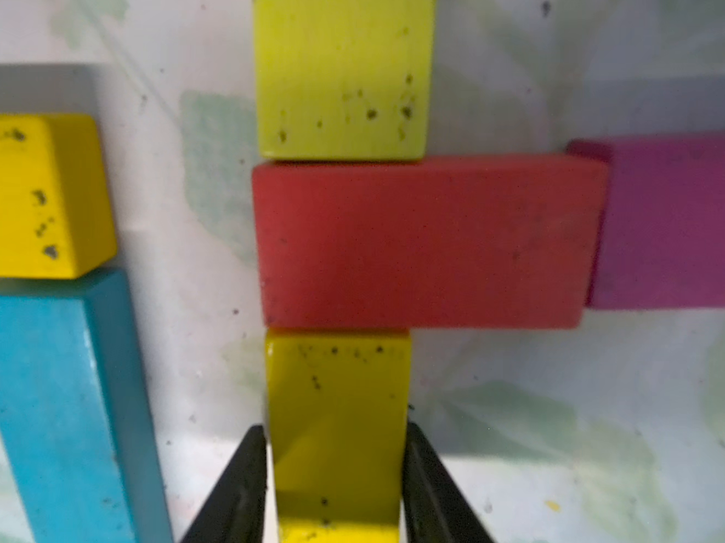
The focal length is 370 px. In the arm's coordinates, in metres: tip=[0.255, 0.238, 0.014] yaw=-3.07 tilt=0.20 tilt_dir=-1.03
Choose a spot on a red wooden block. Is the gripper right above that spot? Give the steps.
Red wooden block: pixel (424, 244)
Where the gripper would land: (321, 434)
Gap right in the image ≈ 0.019 m
Gap up in the image ≈ 0.054 m
Image right, in the arm's axes = (cos(yaw), sin(yaw)) = (cos(-3.07), sin(-3.07)) = (-0.997, -0.072)
Image up, in the arm's axes = (-sin(yaw), cos(yaw)) = (0.072, -0.997)
Move = gap right × image right + gap up × image up = 0.019 × (-0.997, -0.072) + 0.054 × (0.072, -0.997) = (-0.015, -0.055) m
Target = tip + move = (0.255, 0.238) + (-0.015, -0.055) = (0.240, 0.183) m
Distance to move = √((-0.015)² + (-0.055)²) = 0.057 m
Lined up (within 0.02 m)? 0.057 ≥ 0.02, so no
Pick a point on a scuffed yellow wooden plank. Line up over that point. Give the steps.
Scuffed yellow wooden plank: pixel (335, 388)
Where the gripper would land: (321, 434)
Gap right in the image ≈ 0.004 m
Gap up in the image ≈ 0.024 m
Image right, in the arm's axes = (cos(yaw), sin(yaw)) = (cos(-3.07), sin(-3.07)) = (-0.997, -0.072)
Image up, in the arm's axes = (-sin(yaw), cos(yaw)) = (0.072, -0.997)
Move = gap right × image right + gap up × image up = 0.004 × (-0.997, -0.072) + 0.024 × (0.072, -0.997) = (-0.002, -0.024) m
Target = tip + move = (0.255, 0.238) + (-0.002, -0.024) = (0.253, 0.214) m
Distance to move = √((-0.002)² + (-0.024)²) = 0.024 m
Lined up before moving (within 0.02 m)? 0.024 ≥ 0.02, so no
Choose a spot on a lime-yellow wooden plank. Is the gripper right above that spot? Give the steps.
Lime-yellow wooden plank: pixel (342, 19)
Where the gripper would land: (321, 434)
Gap right in the image ≈ 0.003 m
Gap up in the image ≈ 0.088 m
Image right, in the arm's axes = (cos(yaw), sin(yaw)) = (cos(-3.07), sin(-3.07)) = (-0.997, -0.072)
Image up, in the arm's axes = (-sin(yaw), cos(yaw)) = (0.072, -0.997)
Move = gap right × image right + gap up × image up = 0.003 × (-0.997, -0.072) + 0.088 × (0.072, -0.997) = (0.003, -0.088) m
Target = tip + move = (0.255, 0.238) + (0.003, -0.088) = (0.258, 0.150) m
Distance to move = √(0.003² + (-0.088)²) = 0.088 m
Lined up (within 0.02 m)? 0.088 ≥ 0.02, so no
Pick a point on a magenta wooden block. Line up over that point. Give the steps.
Magenta wooden block: pixel (720, 221)
Where the gripper would land: (321, 434)
Gap right in the image ≈ 0.067 m
Gap up in the image ≈ 0.059 m
Image right, in the arm's axes = (cos(yaw), sin(yaw)) = (cos(-3.07), sin(-3.07)) = (-0.997, -0.072)
Image up, in the arm's axes = (-sin(yaw), cos(yaw)) = (0.072, -0.997)
Move = gap right × image right + gap up × image up = 0.067 × (-0.997, -0.072) + 0.059 × (0.072, -0.997) = (-0.063, -0.064) m
Target = tip + move = (0.255, 0.238) + (-0.063, -0.064) = (0.192, 0.174) m
Distance to move = √((-0.063)² + (-0.064)²) = 0.090 m
Lined up before moving (within 0.02 m)? 0.090 ≥ 0.02, so no
